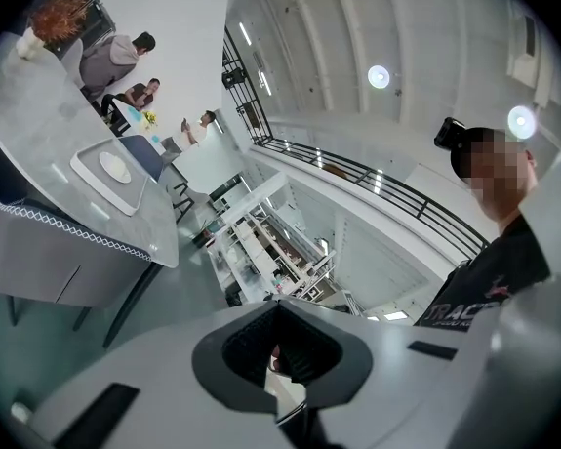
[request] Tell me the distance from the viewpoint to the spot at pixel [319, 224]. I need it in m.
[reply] 3.961
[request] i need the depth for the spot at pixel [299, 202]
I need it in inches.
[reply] 164.9
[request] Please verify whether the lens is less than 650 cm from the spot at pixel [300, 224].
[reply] Yep
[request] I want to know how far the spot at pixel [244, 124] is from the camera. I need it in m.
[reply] 4.156
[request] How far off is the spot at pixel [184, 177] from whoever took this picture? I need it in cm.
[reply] 437.2
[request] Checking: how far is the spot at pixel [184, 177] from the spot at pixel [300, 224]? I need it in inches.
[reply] 169.0
